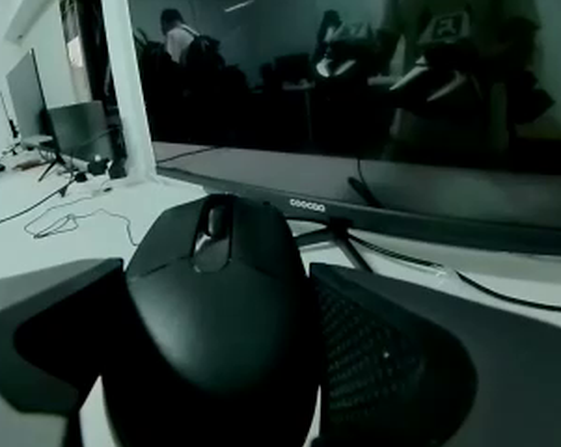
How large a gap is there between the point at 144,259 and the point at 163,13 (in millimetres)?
378

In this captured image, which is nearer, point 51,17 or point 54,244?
point 54,244

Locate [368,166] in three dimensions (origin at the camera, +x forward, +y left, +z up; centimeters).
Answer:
(27.2, -8.5, 5.1)

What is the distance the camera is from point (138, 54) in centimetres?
36.2

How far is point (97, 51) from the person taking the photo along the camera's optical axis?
1162 mm

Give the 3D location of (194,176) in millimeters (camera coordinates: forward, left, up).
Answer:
(425, 133, 70)

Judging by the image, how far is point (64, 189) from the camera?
2.193 feet

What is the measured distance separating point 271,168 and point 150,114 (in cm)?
25.1

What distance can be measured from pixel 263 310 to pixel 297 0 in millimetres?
260

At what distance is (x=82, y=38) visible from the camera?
1066 millimetres

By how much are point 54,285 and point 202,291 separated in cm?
4.7

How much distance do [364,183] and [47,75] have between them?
2234mm

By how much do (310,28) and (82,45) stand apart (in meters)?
1.604

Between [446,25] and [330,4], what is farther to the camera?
[330,4]

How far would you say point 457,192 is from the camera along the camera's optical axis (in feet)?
0.790

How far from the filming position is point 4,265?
0.386m

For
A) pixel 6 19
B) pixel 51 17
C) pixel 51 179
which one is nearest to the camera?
pixel 51 179

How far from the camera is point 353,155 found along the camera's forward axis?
0.898ft

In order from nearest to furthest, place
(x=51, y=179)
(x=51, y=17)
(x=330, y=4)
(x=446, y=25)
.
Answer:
(x=446, y=25) → (x=330, y=4) → (x=51, y=179) → (x=51, y=17)

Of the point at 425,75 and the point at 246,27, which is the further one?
the point at 246,27

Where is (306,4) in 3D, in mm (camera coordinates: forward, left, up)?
(210, -34, 196)

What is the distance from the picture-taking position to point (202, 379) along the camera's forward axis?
8.6cm

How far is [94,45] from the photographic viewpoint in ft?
3.710
